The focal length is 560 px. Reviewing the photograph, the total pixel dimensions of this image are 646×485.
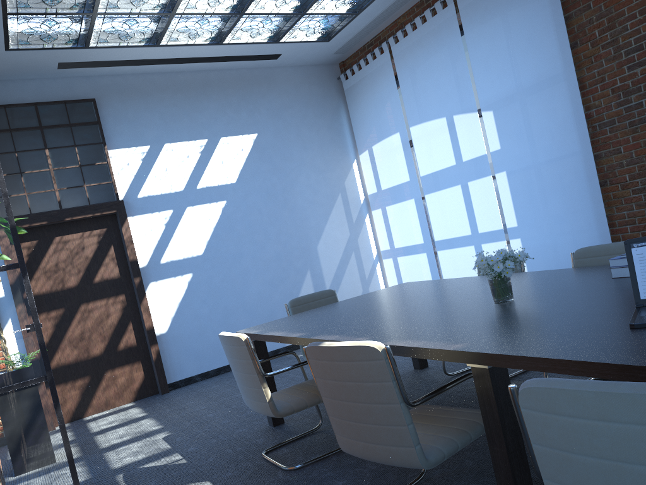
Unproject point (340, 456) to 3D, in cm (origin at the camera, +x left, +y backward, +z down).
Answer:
(-11, -358, 123)

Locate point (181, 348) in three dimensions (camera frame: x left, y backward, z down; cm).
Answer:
(180, -711, 107)

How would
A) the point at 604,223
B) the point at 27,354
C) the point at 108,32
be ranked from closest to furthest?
the point at 27,354, the point at 604,223, the point at 108,32

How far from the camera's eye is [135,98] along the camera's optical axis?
23.2ft

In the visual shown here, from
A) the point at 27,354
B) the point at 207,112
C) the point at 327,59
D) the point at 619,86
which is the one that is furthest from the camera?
the point at 327,59

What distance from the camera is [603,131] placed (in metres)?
5.16

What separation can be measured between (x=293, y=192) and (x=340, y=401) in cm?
582

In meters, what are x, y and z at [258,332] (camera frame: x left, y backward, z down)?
(0.48, -4.21, 0.51)

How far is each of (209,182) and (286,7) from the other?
2.42 meters

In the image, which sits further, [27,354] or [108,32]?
[108,32]

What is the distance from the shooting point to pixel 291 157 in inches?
317

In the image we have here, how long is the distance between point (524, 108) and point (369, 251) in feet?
11.2

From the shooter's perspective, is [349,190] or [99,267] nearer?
[99,267]

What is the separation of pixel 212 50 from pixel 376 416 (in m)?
5.88

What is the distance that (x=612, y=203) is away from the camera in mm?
5234

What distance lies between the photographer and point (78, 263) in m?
6.67

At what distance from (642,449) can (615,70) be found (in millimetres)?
4761

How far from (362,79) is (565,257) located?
395 centimetres

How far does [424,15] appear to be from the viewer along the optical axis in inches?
269

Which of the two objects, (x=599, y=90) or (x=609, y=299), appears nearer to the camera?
(x=609, y=299)

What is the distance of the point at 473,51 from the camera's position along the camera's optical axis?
617 cm

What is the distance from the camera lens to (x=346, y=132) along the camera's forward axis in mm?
8537

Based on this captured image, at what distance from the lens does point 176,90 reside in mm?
7345
